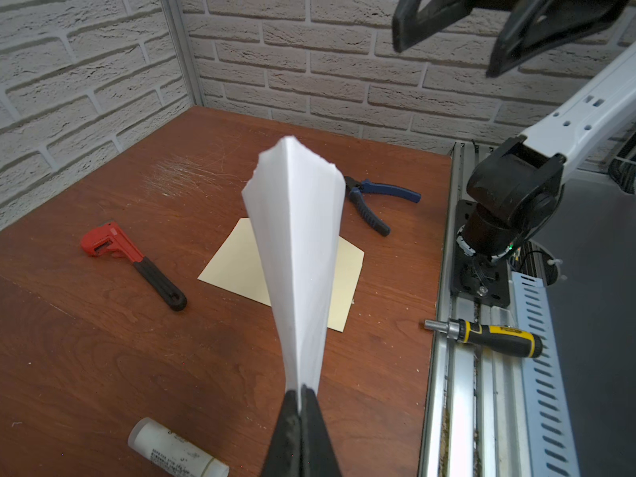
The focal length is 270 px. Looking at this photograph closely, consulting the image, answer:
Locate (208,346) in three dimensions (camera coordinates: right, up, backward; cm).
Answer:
(-13.6, -12.5, -31.9)

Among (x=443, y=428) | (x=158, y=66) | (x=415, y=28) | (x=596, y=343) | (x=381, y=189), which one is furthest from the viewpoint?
(x=158, y=66)

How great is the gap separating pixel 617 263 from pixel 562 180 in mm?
223

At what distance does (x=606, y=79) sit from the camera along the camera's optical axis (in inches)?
12.62

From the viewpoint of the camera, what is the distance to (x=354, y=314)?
1.171 ft

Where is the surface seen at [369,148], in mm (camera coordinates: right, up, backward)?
(115, 192, -634)

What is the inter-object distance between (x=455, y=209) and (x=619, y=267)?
23.0cm

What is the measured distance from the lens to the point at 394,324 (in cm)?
35.1

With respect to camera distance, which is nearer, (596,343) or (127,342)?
(127,342)

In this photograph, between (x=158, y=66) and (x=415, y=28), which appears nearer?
(x=415, y=28)

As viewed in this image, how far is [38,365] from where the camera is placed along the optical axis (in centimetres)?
29.4

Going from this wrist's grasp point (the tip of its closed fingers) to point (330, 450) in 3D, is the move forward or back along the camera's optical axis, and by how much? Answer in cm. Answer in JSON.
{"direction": "back", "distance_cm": 2.6}

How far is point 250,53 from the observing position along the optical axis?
0.68 metres

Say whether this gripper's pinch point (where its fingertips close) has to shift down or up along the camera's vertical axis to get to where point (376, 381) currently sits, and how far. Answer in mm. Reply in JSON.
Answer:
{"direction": "down", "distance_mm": 98}

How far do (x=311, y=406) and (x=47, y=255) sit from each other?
54.0cm

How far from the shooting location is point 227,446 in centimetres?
25.4

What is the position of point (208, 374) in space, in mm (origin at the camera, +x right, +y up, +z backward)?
(-128, -147, -298)

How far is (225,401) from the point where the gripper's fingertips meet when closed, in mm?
238

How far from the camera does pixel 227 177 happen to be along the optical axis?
54.8 centimetres

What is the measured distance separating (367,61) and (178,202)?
48.9 centimetres

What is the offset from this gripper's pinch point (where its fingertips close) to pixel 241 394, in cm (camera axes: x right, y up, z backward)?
(-7.8, -10.7, -19.4)

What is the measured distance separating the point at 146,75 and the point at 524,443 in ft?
3.08

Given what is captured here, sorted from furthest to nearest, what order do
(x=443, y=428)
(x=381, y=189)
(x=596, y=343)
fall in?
1. (x=381, y=189)
2. (x=596, y=343)
3. (x=443, y=428)

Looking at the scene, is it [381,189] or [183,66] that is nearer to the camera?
[381,189]

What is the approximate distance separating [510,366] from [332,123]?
0.62 meters

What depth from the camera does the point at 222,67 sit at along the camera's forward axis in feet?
2.41

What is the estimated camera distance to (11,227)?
0.44 meters
